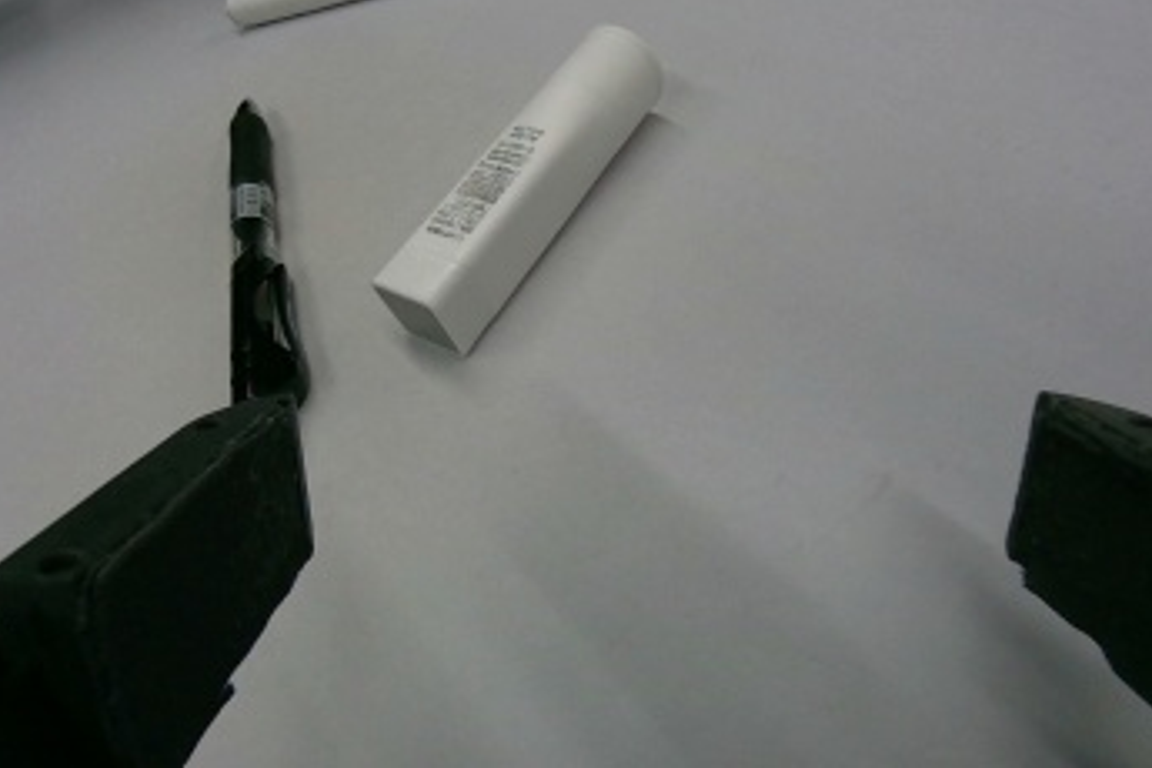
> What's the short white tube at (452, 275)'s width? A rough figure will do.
0.02 m
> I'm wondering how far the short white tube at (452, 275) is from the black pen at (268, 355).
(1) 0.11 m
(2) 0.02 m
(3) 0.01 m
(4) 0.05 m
4
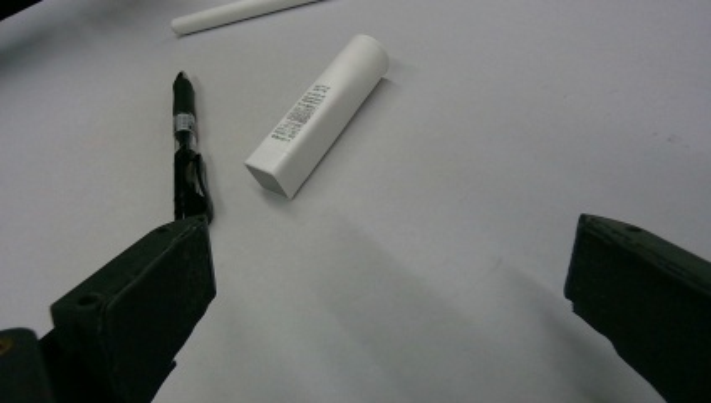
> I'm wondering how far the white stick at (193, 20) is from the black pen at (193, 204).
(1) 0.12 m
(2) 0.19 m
2
